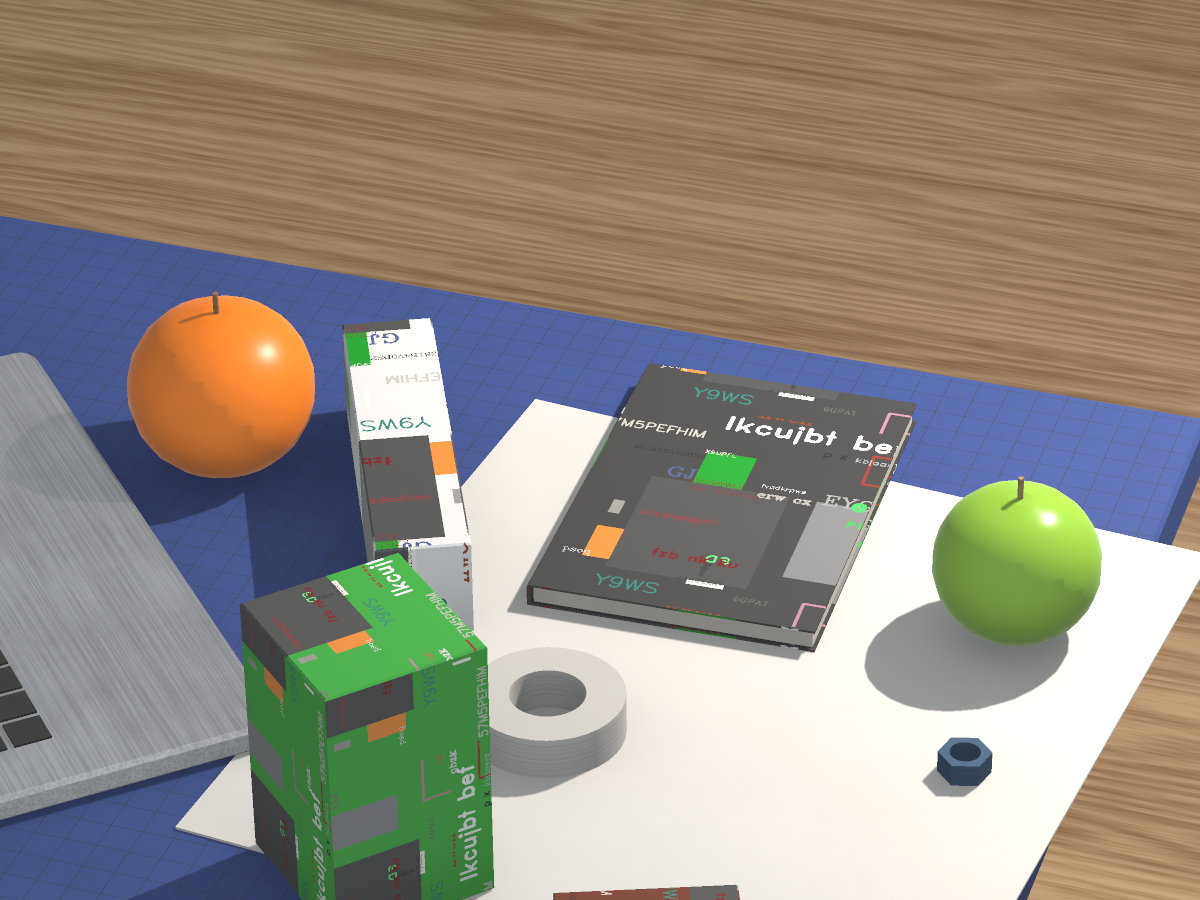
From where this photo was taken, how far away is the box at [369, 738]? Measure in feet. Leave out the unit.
5.4
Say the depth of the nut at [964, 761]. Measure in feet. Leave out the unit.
5.8
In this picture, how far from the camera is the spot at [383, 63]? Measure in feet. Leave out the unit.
13.1
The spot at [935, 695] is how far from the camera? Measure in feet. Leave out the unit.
6.0
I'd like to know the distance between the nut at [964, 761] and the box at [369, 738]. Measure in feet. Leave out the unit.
0.9
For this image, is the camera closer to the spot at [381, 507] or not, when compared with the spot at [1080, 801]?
yes
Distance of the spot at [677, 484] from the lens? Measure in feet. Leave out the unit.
6.4
